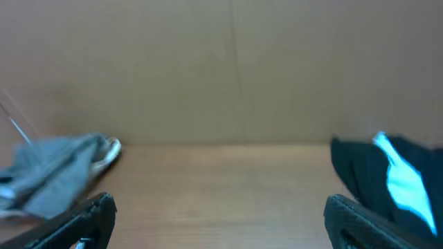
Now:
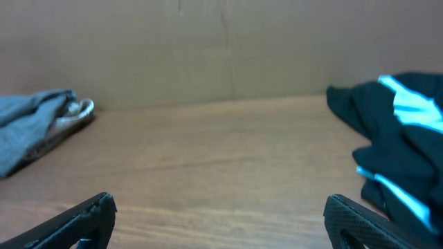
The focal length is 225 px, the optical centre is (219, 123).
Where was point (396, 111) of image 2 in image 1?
[389, 185]
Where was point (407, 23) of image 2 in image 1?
[405, 90]
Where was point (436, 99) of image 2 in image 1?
[423, 173]
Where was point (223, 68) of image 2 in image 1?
[237, 117]
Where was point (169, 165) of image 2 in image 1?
[195, 222]
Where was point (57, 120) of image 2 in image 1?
[92, 166]
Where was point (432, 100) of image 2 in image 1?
[419, 174]
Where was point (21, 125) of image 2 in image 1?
[65, 176]
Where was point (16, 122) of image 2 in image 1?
[61, 173]
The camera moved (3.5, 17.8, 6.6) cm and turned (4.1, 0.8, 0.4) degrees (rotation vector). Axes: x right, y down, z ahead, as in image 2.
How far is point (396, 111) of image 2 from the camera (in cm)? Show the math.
Same point in image 1: (389, 185)
Lens distortion: small
Corrected for the turn = (389, 185) rotated by (-4.1, -0.8, -0.4) degrees = (388, 201)
Disparity in y = 201 − 111 = 90 px
Pixels from centre = 201 − 123 = 78 px
Depth = (focal length × move down − pixels from centre × move ahead) ÷ disparity = (225 × 17.8 − 78 × 6.6) ÷ 90 = (4005 − 514.8) ÷ 90 = 3490.2 ÷ 90 = 38.8 cm
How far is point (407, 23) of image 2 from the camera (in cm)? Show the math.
Same point in image 1: (405, 90)
Lens distortion: small
Corrected for the turn = (405, 90) rotated by (-4.1, -0.8, -0.4) degrees = (398, 105)
Disparity in y = 105 − 23 = 82 px
Pixels from centre = 105 − 123 = -18 px
Depth = (focal length × move down − pixels from centre × move ahead) ÷ disparity = (225 × 17.8 − (-18) × 6.6) ÷ 82 = (4005 − (-118.8)) ÷ 82 = 4123.8 ÷ 82 = 50.3 cm
